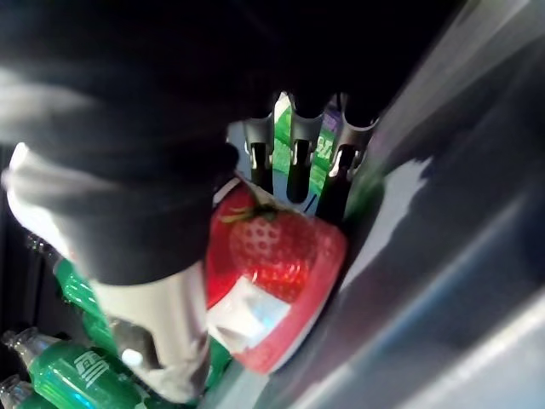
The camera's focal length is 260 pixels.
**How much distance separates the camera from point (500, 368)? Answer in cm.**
Point (500, 368) is at a depth of 4.3 cm.

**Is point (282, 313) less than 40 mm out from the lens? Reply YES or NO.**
NO

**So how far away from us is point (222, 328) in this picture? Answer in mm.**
The range from the camera to point (222, 328) is 96 mm.

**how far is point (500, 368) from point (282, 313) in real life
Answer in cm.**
Point (282, 313) and point (500, 368) sit about 6.1 cm from each other.

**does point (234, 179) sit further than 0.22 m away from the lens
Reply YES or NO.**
NO

